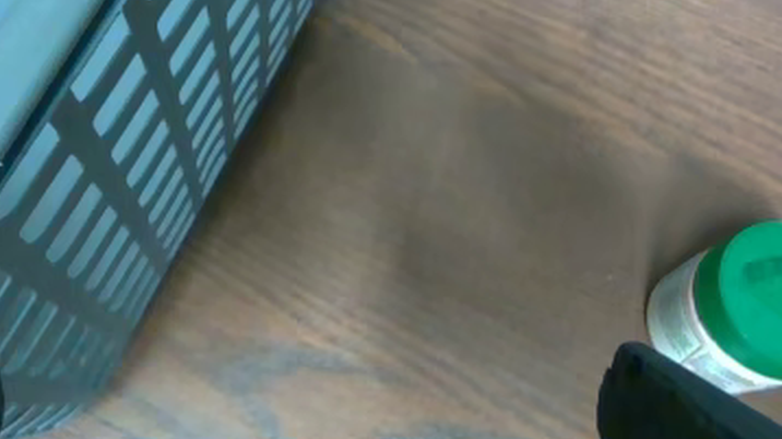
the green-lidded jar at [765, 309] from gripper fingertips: 285 millimeters
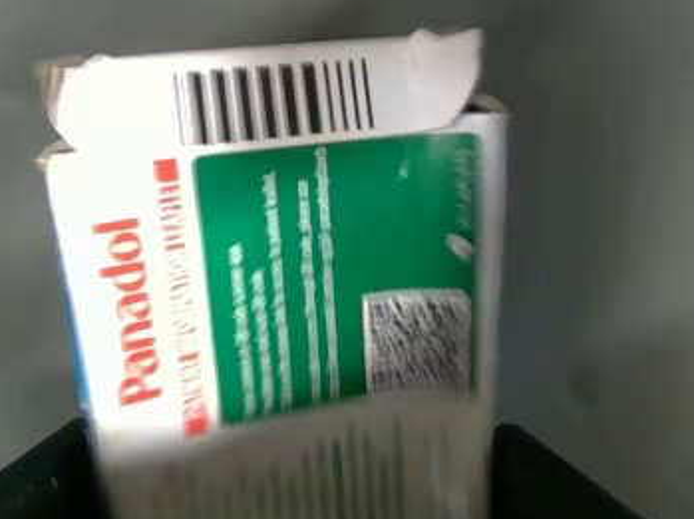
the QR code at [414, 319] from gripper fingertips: 36 millimeters
